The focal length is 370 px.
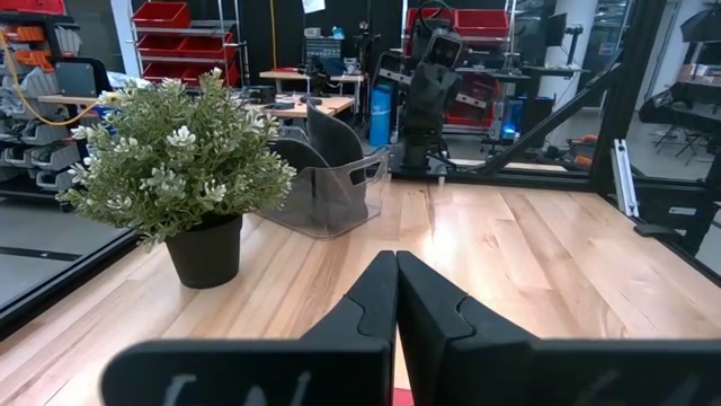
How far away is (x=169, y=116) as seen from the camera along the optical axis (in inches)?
12.43

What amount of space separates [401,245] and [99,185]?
351 mm

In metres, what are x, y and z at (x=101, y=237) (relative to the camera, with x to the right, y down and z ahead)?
(-1.685, 0.199, 2.326)

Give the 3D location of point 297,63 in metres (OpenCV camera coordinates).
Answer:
(-0.900, -1.958, 4.995)

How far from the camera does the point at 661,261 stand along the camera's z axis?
19.20 inches

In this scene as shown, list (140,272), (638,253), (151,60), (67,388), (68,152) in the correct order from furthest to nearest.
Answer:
1. (151,60)
2. (68,152)
3. (638,253)
4. (140,272)
5. (67,388)

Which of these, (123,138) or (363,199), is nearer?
(123,138)

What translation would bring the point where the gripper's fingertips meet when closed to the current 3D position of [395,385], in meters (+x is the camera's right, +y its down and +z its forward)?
(0.016, 0.125, 0.184)

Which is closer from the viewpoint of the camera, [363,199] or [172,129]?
[172,129]

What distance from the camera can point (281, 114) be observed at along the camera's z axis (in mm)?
1955

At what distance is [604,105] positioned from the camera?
2.218 ft

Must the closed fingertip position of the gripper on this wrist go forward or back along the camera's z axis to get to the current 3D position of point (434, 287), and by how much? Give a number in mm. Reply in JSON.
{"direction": "back", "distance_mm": 30}

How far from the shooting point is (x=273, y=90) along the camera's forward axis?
230.9cm

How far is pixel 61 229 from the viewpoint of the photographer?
240.1 cm

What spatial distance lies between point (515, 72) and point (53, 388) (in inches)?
161.96

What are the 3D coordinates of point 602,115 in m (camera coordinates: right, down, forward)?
(0.451, -0.172, 0.683)

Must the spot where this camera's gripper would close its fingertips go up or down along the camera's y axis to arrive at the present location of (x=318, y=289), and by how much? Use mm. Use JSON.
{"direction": "down", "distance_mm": 74}

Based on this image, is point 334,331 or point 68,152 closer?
point 334,331

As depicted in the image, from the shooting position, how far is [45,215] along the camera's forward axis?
2.564m

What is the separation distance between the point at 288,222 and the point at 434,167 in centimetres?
35.5

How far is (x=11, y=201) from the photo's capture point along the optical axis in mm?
2748

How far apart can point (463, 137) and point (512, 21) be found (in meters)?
1.354

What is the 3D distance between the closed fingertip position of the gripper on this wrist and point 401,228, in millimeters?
452

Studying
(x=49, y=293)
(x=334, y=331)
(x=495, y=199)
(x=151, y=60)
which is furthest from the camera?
(x=151, y=60)

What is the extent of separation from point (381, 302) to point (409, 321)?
0.017m

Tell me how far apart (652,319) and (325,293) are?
1.140 feet

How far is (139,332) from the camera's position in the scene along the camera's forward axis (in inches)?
13.38
